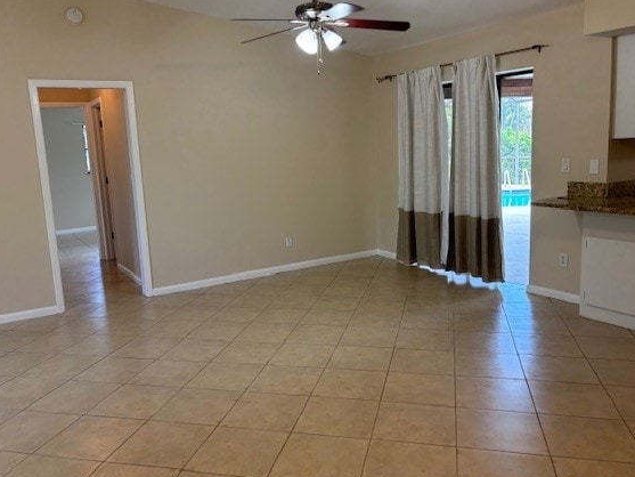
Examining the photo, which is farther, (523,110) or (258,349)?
(523,110)

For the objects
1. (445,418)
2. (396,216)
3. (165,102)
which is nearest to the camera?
(445,418)

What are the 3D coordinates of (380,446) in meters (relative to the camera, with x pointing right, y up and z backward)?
(0.29, -0.98, -2.44)

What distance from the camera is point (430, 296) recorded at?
4.74 metres

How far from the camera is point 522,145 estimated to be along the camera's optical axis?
223 inches

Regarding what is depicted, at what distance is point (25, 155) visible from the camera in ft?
13.9

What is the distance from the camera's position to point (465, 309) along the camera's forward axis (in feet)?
14.2

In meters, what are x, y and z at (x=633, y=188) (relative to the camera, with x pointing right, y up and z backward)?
(2.56, 0.40, -4.21)

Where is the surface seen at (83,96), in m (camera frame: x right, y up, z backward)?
(-3.00, 1.82, -6.38)

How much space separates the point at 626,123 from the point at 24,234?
494cm

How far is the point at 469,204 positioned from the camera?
196 inches

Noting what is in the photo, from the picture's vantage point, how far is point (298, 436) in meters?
2.55

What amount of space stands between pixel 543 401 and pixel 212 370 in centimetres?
197

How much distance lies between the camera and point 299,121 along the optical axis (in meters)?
5.64

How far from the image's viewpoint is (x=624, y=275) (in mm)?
3758

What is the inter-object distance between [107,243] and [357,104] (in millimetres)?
3793

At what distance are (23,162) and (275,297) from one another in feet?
8.22

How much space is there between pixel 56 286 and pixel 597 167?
4696 millimetres

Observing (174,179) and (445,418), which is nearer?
(445,418)

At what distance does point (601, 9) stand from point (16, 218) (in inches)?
193

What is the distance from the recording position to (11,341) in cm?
391

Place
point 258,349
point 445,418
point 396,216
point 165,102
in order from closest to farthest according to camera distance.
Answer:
point 445,418 → point 258,349 → point 165,102 → point 396,216

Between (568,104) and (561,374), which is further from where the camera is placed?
(568,104)
